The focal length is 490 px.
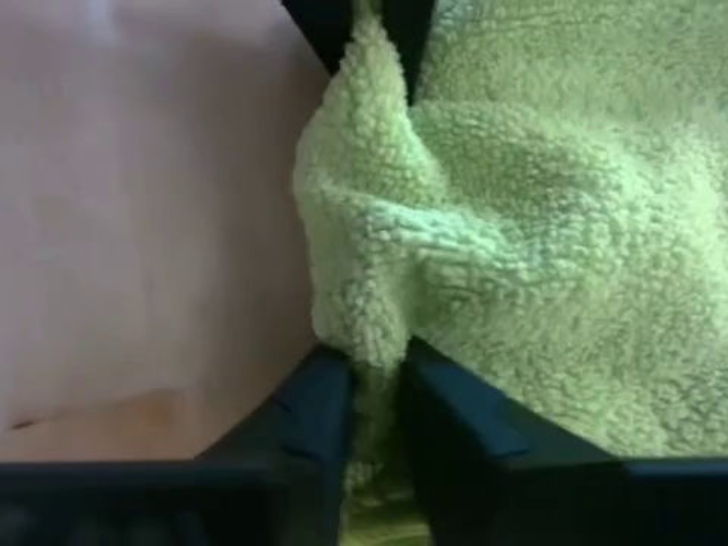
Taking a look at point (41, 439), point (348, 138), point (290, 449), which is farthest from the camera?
point (348, 138)

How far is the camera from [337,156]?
104 millimetres

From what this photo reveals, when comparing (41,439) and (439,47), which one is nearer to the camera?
(41,439)

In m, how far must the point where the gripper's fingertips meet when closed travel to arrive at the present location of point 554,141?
0.064

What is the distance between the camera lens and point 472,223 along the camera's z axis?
4.34 inches

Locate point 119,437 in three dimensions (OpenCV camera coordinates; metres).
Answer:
(-0.044, 0.030, 0.087)

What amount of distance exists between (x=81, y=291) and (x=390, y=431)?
63 millimetres

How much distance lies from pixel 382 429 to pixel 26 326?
0.068 m

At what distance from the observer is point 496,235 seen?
0.110 meters

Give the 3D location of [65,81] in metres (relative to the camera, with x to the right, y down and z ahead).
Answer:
(-0.057, -0.037, 0.090)

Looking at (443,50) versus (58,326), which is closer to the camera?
(58,326)

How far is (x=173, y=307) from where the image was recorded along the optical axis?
0.091 meters

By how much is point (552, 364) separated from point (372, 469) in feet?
0.158

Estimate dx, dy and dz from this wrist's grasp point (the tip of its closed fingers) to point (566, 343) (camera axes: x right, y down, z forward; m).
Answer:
(0.041, -0.002, 0.003)

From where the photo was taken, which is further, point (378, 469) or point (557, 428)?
point (378, 469)

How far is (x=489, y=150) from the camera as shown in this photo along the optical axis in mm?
116

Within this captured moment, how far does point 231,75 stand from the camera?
0.098m

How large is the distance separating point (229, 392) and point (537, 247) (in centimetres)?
7.2

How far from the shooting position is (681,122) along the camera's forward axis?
5.26 inches

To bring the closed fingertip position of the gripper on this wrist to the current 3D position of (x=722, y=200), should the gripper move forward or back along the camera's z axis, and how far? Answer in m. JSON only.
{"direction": "forward", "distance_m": 0.022}

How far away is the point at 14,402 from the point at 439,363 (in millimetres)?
76

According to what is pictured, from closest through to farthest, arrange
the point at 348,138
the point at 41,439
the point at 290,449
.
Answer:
the point at 290,449 < the point at 41,439 < the point at 348,138

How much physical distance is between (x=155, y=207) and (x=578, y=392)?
0.325 feet

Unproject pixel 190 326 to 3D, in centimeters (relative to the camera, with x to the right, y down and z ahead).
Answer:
(-3.3, 1.0, 9.2)

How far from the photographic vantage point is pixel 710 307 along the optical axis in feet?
0.401

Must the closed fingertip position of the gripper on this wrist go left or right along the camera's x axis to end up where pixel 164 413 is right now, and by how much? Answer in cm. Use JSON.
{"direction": "left", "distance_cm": 4.1}

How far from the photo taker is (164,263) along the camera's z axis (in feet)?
0.300
